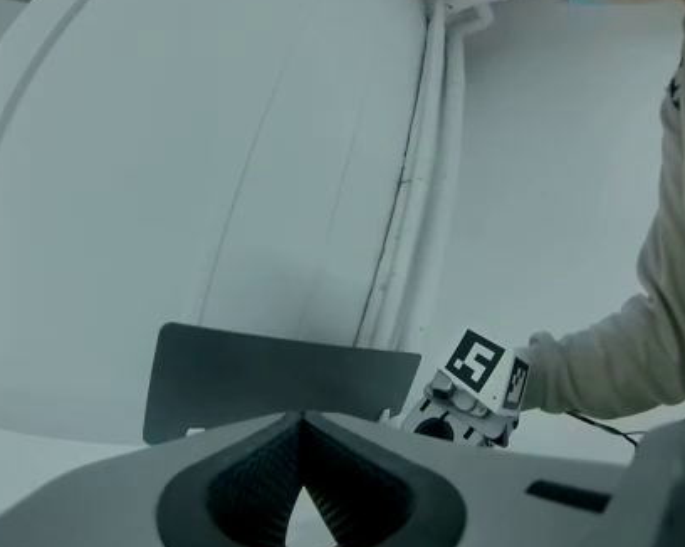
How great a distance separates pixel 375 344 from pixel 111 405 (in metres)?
0.69

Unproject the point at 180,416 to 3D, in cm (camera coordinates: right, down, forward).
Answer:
(-27.7, 25.1, 34.4)

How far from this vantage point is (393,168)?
0.85 m

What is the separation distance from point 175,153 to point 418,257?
2.689 ft

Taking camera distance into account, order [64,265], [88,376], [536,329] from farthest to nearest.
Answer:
[536,329]
[88,376]
[64,265]

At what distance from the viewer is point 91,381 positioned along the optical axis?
0.31 m

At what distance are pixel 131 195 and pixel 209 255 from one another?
7.37 inches

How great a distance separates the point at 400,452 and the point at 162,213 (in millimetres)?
506

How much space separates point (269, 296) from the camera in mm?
574

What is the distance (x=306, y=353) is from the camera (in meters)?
0.52

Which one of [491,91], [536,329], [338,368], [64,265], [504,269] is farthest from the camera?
[491,91]

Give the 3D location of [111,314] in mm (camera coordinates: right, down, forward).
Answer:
(-414, 69, 341)

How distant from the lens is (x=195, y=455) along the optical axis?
53 mm

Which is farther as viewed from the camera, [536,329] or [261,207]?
[536,329]

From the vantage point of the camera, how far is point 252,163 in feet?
1.66

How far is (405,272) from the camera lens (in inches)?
30.52

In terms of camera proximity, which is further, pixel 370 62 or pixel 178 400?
pixel 370 62

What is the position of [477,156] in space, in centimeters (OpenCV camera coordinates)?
(65.3, -55.7, 112.8)

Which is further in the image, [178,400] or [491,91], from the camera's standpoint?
[491,91]

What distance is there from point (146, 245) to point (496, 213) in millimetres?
1217

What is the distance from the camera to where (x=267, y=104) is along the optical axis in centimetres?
51.2

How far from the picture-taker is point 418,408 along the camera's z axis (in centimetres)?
28.8

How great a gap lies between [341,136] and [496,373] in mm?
671
